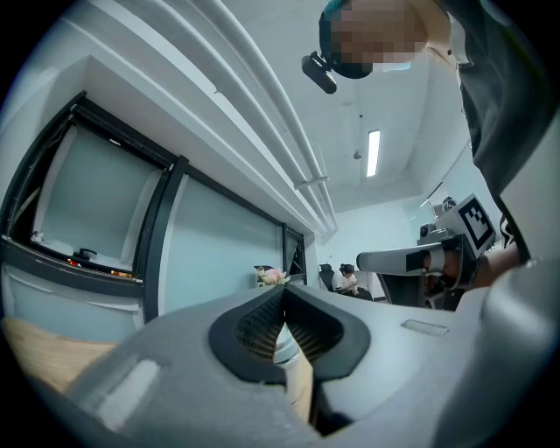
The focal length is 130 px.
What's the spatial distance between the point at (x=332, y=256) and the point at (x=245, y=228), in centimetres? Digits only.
259.8

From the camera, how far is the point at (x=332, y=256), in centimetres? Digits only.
326.6

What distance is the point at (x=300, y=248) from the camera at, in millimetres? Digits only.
2940

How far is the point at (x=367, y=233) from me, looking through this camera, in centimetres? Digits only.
316.5

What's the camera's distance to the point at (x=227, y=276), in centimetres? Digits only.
112.6

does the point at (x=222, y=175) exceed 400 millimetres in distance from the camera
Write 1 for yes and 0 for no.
1

